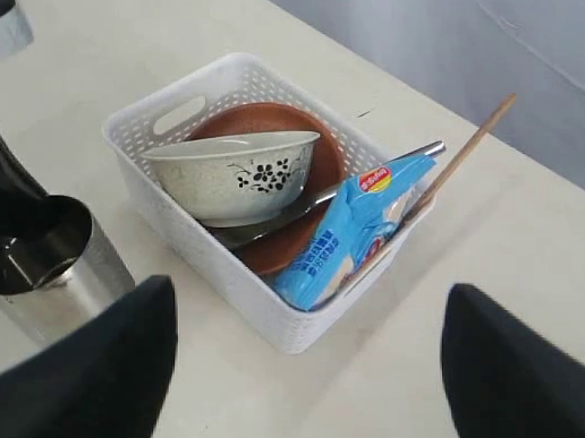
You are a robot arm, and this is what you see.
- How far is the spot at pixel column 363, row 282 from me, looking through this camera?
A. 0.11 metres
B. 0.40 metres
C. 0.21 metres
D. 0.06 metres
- B
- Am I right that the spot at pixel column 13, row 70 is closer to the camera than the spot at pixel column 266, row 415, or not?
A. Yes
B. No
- B
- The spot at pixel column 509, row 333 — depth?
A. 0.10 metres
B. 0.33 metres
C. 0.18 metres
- A
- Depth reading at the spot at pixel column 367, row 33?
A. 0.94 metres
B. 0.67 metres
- A
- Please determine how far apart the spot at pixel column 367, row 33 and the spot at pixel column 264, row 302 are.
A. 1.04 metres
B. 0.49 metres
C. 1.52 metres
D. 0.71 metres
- D
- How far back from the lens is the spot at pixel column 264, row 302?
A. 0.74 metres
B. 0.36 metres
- B
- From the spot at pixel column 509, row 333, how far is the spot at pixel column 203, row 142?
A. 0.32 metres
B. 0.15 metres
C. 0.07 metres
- A
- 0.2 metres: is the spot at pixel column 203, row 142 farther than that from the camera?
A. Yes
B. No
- A
